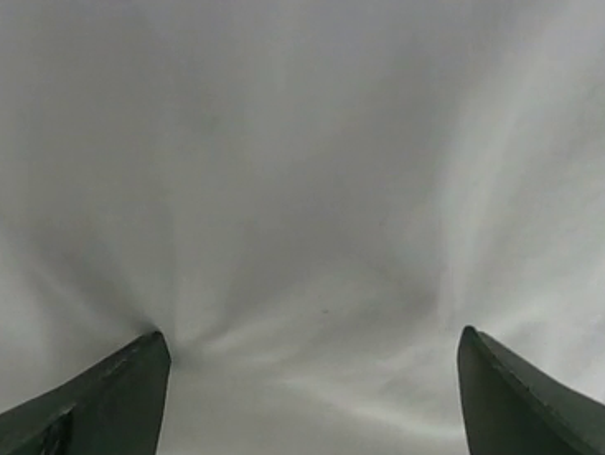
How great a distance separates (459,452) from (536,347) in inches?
1.77

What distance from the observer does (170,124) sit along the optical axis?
0.407ft

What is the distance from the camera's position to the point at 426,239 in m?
0.148

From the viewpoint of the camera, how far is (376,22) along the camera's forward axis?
120 mm

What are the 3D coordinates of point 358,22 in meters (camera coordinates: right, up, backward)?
(0.010, 0.037, -0.119)

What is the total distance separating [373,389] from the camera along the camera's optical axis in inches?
6.78

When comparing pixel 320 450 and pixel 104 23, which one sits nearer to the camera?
pixel 104 23

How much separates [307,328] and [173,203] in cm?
4.7

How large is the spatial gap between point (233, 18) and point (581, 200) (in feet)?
0.291

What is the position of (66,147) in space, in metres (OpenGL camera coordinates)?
(-0.044, 0.015, -0.123)

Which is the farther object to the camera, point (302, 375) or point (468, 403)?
point (302, 375)

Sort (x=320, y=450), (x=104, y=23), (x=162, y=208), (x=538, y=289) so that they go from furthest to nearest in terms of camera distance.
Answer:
(x=320, y=450), (x=538, y=289), (x=162, y=208), (x=104, y=23)

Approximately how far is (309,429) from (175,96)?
0.101 m

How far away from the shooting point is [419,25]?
121 mm

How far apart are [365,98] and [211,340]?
0.068 m

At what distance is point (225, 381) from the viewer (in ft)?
0.533

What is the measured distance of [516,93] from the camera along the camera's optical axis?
0.132m

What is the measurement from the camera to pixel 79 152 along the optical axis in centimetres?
12.4

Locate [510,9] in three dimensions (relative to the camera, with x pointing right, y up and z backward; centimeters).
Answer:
(3.9, 4.1, -12.2)

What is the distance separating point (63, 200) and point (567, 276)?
12.0 cm

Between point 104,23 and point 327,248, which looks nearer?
point 104,23

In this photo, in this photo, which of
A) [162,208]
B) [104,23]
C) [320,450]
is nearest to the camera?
[104,23]

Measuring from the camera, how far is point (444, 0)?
0.392 feet
